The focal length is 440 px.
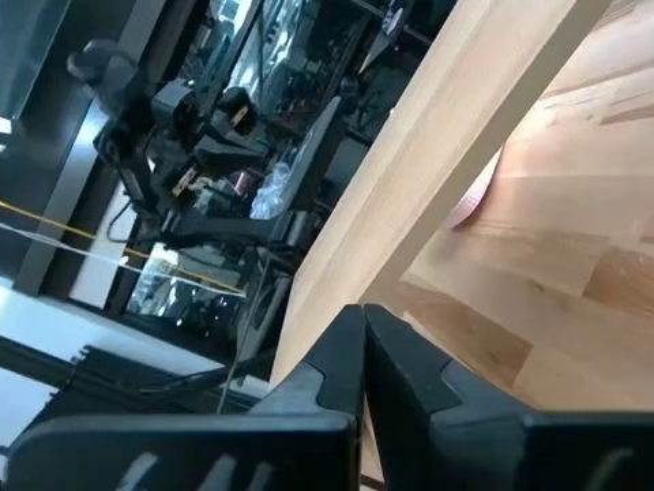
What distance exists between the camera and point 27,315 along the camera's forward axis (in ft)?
11.301

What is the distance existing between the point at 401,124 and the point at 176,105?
1.066 feet

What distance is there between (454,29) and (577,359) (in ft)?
0.787

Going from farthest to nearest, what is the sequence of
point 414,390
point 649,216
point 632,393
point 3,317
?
1. point 3,317
2. point 649,216
3. point 632,393
4. point 414,390

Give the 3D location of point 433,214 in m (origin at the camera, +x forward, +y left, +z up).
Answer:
(0.204, -0.049, 0.014)

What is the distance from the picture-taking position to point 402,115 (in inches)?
13.87

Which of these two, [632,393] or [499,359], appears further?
[499,359]

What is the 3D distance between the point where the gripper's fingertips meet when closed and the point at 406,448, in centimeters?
4.2

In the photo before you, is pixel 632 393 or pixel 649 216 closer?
pixel 632 393

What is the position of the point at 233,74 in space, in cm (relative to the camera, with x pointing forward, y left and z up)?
(389.5, 82.6, 151.1)

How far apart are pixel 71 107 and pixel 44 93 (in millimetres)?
216

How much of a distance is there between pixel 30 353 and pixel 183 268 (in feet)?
10.127

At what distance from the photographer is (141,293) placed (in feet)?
11.888

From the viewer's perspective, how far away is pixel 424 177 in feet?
0.747

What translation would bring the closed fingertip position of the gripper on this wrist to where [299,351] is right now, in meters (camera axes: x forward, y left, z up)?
(0.209, 0.030, -0.057)

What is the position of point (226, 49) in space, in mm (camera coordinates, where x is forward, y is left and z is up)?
(3869, 881, 1718)

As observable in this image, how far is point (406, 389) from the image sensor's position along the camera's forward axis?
68 millimetres

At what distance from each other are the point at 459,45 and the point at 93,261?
387.3cm

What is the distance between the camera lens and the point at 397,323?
9.2cm

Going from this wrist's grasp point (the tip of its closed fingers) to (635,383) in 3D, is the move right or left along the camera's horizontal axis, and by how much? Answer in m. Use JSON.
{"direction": "right", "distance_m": 0.158}

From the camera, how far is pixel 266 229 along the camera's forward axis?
2.454 ft

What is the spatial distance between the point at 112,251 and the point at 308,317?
3.722 meters

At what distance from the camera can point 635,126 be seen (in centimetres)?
32.6

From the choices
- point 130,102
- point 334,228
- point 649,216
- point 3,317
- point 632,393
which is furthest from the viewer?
point 3,317

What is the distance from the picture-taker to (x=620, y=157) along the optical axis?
32.7 centimetres

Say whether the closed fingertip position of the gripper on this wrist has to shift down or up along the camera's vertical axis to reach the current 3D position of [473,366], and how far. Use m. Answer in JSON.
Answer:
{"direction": "down", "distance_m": 0.085}

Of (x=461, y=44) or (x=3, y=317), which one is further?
(x=3, y=317)
